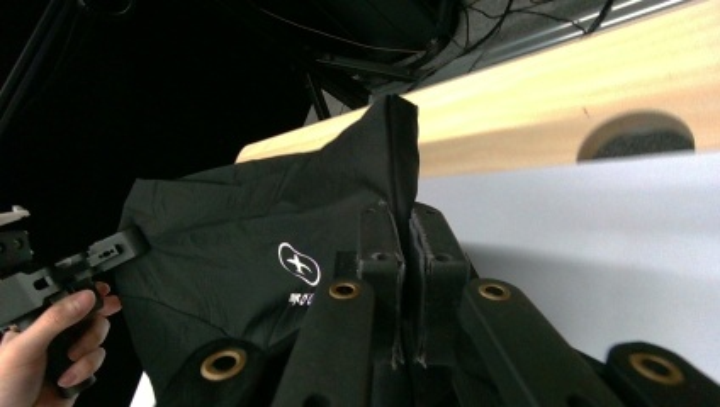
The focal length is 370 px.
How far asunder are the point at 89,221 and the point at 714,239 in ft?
3.603

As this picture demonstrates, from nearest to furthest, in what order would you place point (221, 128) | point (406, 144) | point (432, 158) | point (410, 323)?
point (410, 323) < point (406, 144) < point (432, 158) < point (221, 128)

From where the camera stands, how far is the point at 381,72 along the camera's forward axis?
1.158m

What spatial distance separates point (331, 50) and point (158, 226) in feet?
3.348

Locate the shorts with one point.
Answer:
(255, 221)

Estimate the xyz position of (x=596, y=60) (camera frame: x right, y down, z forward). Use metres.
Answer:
(0.133, -0.081, 0.204)

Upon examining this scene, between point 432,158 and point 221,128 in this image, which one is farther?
point 221,128

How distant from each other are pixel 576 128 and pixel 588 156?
2.0 cm

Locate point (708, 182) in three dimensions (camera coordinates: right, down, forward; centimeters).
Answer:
(13.5, -0.9, 14.1)

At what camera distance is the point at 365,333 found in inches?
2.35

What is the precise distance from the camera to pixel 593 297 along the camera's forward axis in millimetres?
157

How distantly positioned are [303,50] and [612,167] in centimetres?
110.2

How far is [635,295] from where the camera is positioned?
146 mm

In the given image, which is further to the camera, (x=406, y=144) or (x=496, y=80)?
(x=496, y=80)

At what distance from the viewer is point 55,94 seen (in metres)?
0.835

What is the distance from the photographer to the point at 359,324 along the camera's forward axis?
0.203 ft

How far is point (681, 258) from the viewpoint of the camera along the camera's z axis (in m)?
0.139

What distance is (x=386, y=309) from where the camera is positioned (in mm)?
81
